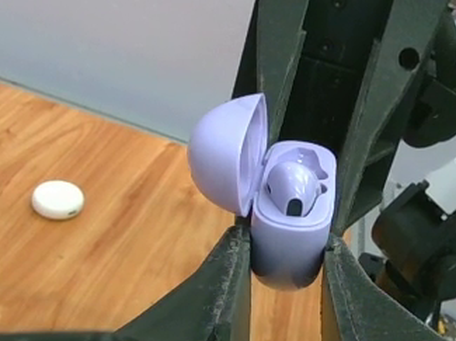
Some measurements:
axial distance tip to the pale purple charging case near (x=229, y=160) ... 0.7 centimeters
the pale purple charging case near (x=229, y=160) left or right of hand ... left
